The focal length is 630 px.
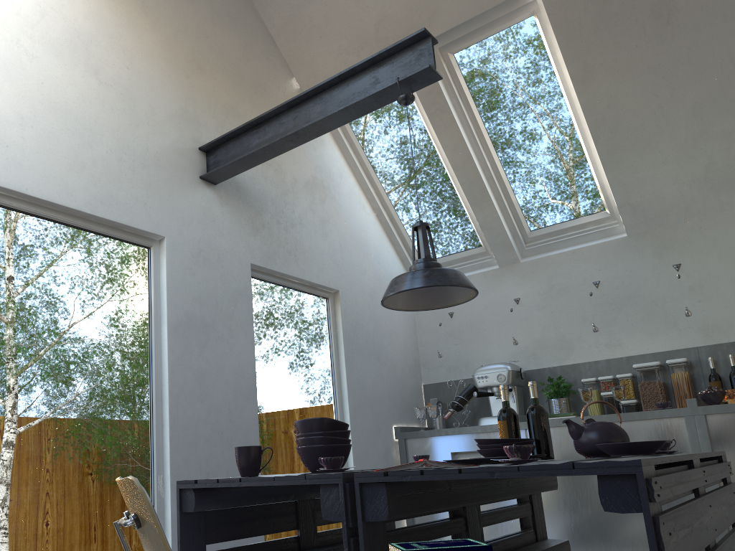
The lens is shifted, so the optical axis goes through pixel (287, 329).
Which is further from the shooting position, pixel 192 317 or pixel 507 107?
pixel 507 107

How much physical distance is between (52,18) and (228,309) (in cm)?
180

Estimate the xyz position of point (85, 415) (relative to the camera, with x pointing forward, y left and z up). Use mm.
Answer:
(3054, 998, -418)

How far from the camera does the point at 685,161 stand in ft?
13.6

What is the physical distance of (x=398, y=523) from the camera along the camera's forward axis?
4826 mm

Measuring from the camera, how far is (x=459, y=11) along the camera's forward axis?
4133 mm

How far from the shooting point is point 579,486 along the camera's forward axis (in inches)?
162

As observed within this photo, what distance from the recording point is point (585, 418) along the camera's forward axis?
4.12m

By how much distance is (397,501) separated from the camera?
5.98 feet

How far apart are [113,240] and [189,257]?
0.46 metres

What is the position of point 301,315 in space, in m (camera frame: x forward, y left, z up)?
(4.50, -0.08, 0.10)

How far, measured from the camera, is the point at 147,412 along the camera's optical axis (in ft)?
10.9

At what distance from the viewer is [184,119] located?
3844 mm

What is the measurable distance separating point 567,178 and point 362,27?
187 cm

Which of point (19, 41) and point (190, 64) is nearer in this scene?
point (19, 41)

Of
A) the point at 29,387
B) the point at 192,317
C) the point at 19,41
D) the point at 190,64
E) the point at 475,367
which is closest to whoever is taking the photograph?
the point at 29,387

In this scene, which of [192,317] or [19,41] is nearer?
[19,41]

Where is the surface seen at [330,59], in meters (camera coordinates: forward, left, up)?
(4.69, -0.32, 2.02)

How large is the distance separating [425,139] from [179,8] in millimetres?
2098

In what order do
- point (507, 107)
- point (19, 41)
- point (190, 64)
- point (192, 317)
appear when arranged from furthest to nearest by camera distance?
1. point (507, 107)
2. point (190, 64)
3. point (192, 317)
4. point (19, 41)

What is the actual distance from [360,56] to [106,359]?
2.95m

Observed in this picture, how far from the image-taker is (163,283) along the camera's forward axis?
350 centimetres

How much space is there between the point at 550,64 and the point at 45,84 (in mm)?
3261
